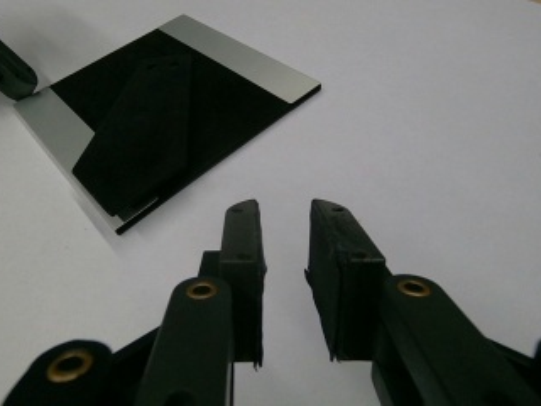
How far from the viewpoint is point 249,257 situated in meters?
0.076

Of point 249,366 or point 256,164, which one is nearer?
point 249,366

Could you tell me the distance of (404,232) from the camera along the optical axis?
18.4 cm

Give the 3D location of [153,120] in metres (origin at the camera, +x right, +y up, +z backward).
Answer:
(-0.071, 0.050, -0.219)

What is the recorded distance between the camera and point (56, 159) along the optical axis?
0.742 feet

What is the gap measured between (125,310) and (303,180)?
11.3 cm

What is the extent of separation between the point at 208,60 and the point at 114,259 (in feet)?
0.546

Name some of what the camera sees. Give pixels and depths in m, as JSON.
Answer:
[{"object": "plate", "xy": [166, 109], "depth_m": 0.226}]

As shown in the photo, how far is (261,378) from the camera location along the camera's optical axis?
0.148 m

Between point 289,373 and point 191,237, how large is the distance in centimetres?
8.0

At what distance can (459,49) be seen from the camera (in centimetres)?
26.7

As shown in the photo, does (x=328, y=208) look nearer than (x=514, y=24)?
Yes

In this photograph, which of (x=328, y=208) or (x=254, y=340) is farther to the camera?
(x=328, y=208)

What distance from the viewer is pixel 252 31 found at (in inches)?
11.77

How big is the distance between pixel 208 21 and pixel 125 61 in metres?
0.083

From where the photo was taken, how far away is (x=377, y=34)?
0.935 ft

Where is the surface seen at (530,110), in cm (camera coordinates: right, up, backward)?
(15.6, 5.6, -22.7)

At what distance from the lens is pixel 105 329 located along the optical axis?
0.162 metres
